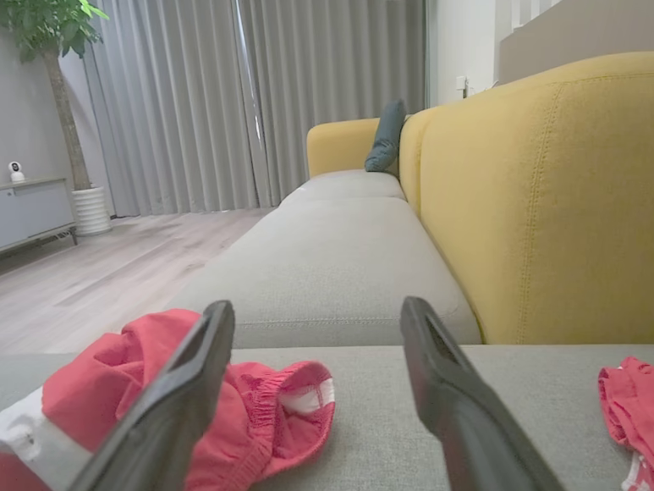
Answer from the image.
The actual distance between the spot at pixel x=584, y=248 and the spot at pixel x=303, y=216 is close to 0.91 m.
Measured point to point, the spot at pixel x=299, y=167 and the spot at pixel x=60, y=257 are 2.08 m apart.
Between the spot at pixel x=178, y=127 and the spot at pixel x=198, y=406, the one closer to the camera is the spot at pixel x=198, y=406.
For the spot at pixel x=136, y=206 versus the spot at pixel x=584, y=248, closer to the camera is the spot at pixel x=584, y=248.
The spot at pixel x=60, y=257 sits 2.68 m from the camera.
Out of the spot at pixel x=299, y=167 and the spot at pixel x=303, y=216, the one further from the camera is the spot at pixel x=299, y=167.
